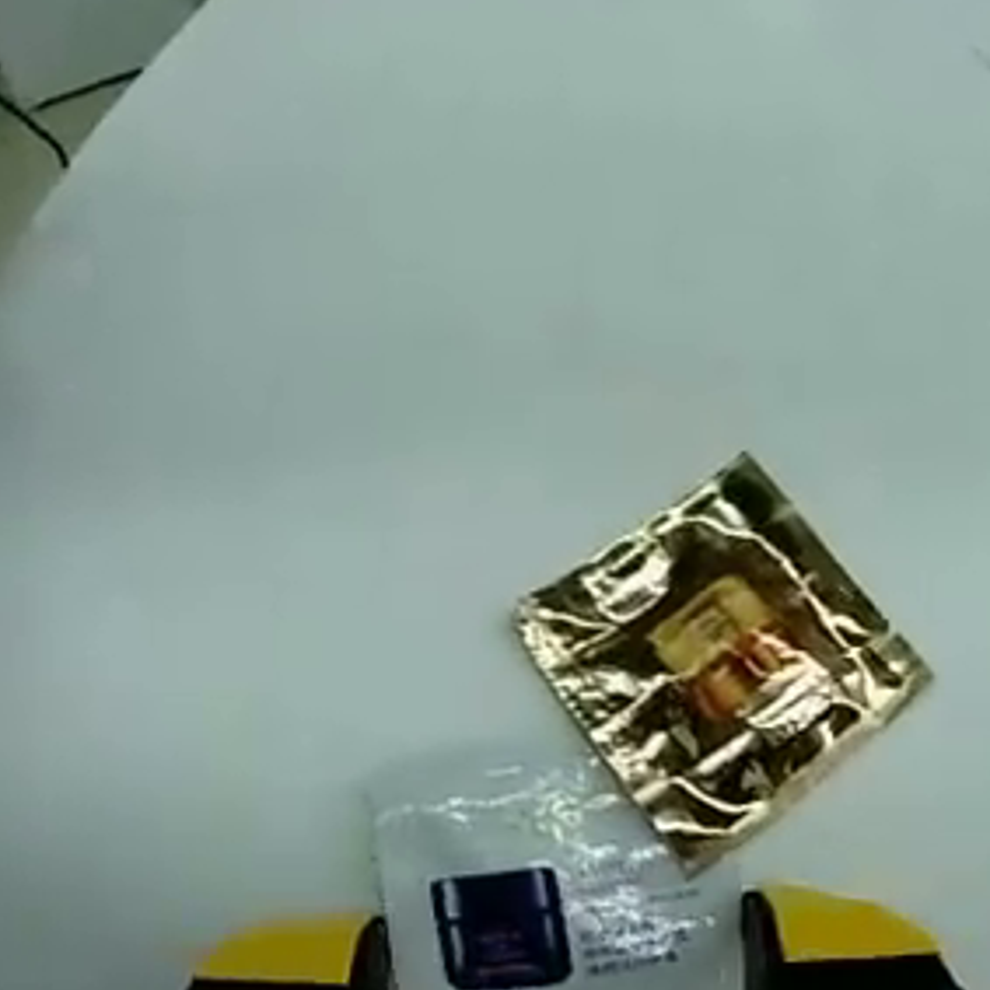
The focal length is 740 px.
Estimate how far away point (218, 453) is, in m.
0.173
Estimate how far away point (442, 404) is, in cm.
17.5
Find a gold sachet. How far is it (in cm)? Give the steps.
Position in the image: (722, 659)
Edges: (629, 535), (813, 777)
Span in pixels = √((813 - 629)² + (777 - 535)²) = 304 px
True span ≈ 6.3 cm
Distance from the camera = focal length · true span / span in pixels = 740 · 6.3 / 304 = 15.3 cm
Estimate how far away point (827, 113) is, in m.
0.232
